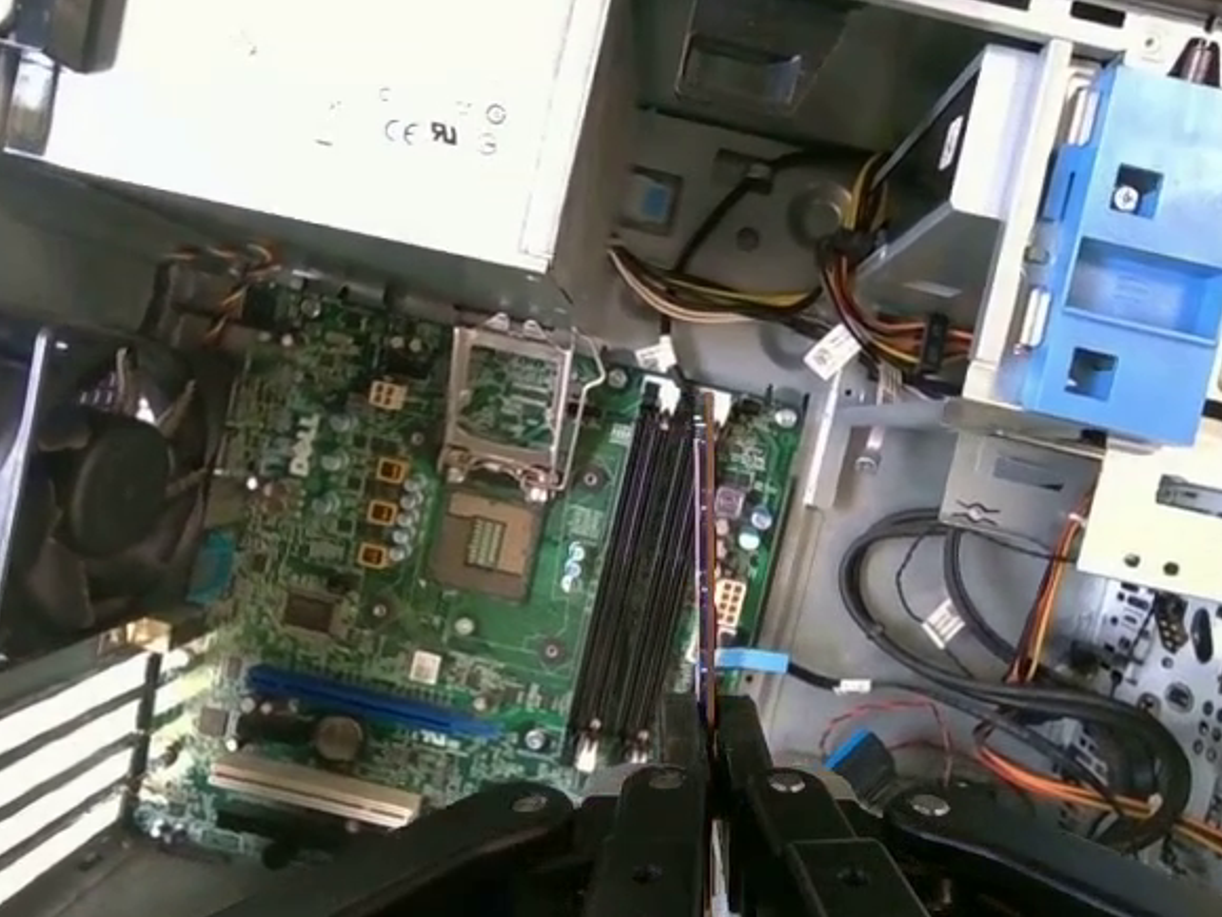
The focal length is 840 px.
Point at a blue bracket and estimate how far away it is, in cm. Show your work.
Position in the image: (1142, 228)
Opposite edges: (1094, 425), (1178, 82)
Size in pixels = √((1178 − 1094)² + (425 − 82)²) = 353 px
Real size ≈ 8.2 cm
Depth = focal length × real size / size in pixels = 840 × 8.2 / 353 = 19.5 cm
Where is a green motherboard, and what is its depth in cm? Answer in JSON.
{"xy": [380, 572], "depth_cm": 35.4}
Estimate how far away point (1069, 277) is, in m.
0.192
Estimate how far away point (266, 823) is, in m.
0.355
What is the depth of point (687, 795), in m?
0.108
